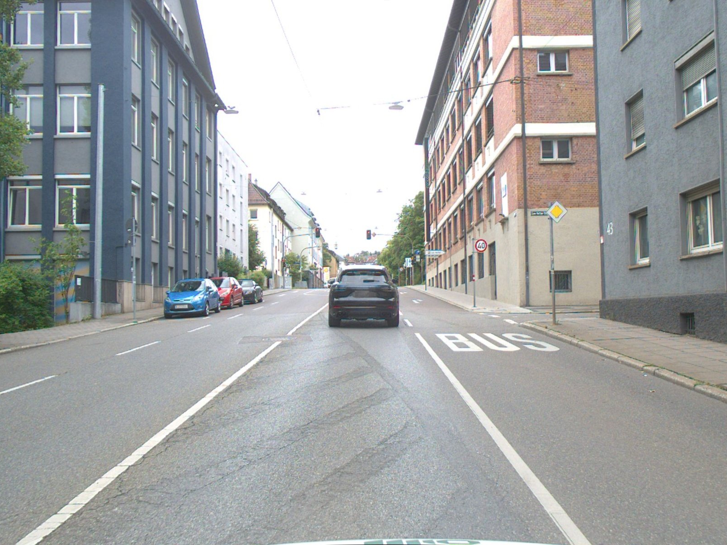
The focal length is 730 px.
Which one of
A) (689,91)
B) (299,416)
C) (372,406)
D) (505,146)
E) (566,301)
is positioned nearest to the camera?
(299,416)

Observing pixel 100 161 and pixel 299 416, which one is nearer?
pixel 299 416

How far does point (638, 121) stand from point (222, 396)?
13131 mm

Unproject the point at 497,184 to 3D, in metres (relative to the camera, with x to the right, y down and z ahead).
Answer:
(6.68, -4.20, 36.44)

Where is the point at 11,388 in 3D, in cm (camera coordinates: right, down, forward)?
(-521, 163, 1102)

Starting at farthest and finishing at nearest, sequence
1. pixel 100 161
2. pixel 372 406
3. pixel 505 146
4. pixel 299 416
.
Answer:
1. pixel 505 146
2. pixel 100 161
3. pixel 372 406
4. pixel 299 416

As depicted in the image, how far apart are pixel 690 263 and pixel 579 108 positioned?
18.4 metres

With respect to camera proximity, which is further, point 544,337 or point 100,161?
point 100,161

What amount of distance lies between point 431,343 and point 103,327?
13.3 metres

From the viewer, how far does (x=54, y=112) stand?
31.8 meters

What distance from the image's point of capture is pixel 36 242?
3151cm

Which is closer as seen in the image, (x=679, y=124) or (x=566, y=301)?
(x=679, y=124)

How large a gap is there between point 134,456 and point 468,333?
1253 cm

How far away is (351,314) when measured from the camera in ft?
63.7

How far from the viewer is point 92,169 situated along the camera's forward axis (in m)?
31.5

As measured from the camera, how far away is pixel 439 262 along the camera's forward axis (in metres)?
66.7

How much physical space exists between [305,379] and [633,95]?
1178cm

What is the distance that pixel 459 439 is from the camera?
6771 mm

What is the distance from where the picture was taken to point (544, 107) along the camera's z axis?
3170cm

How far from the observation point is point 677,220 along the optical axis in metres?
15.4

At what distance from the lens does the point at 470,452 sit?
6375mm

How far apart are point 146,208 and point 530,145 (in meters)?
17.7

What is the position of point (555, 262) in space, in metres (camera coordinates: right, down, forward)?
(8.30, -0.39, 31.40)
